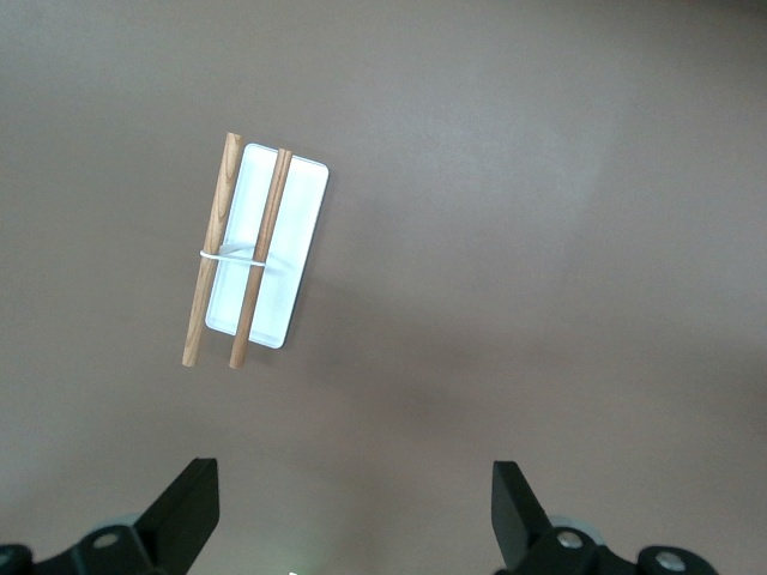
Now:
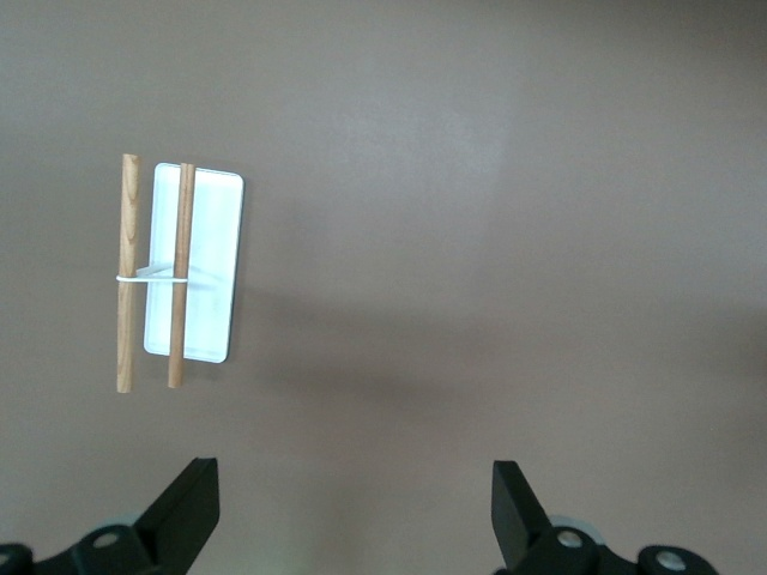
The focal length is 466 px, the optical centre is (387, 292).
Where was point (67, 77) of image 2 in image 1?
[176, 48]
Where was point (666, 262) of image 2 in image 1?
[749, 318]
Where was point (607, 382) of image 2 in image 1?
[663, 431]
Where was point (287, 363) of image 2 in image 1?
[341, 359]
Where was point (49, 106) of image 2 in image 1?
[154, 74]
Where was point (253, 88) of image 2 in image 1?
[354, 81]
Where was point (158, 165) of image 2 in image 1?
[248, 146]
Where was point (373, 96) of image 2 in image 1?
[472, 106]
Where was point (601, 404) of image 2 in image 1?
[653, 452]
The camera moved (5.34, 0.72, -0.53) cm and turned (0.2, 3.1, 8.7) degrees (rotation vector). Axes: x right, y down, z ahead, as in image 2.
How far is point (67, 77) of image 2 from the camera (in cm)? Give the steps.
Same point in image 1: (176, 48)
Lens distortion: small
Corrected for the turn = (176, 48) rotated by (-0.2, -3.1, -8.7) degrees = (110, 81)
Disparity in x = 110 - 67 = 43 px
Pixels from centre = 110 - 387 = -277 px
Depth = (focal length * move right - pixels from centre * move ahead) / disparity = (466 * 5.34 - (-277) * (-0.53)) / 43 = (2488.44 - 146.81) / 43 = 2341.63 / 43 = 54.5 cm
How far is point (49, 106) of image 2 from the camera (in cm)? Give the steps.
Same point in image 1: (154, 74)
Lens distortion: small
Corrected for the turn = (154, 74) rotated by (-0.2, -3.1, -8.7) degrees = (91, 110)
Disparity in x = 91 - 49 = 42 px
Pixels from centre = 91 - 387 = -296 px
Depth = (focal length * move right - pixels from centre * move ahead) / disparity = (466 * 5.34 - (-296) * (-0.53)) / 42 = (2488.44 - 156.88) / 42 = 2331.56 / 42 = 55.5 cm
